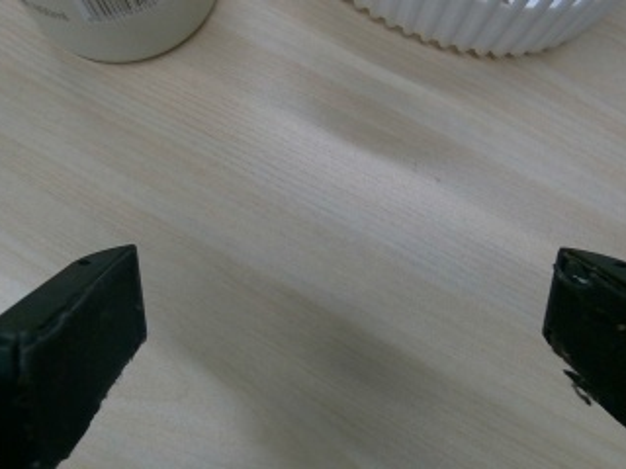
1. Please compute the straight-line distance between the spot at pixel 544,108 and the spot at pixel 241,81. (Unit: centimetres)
12.3
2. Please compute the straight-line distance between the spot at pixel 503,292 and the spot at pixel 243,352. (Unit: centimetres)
9.6
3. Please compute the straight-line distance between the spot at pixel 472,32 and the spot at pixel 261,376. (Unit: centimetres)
14.9
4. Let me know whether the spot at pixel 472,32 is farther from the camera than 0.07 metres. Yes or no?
Yes.
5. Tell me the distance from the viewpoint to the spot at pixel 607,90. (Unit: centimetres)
17.6
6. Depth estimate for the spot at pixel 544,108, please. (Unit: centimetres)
17.3
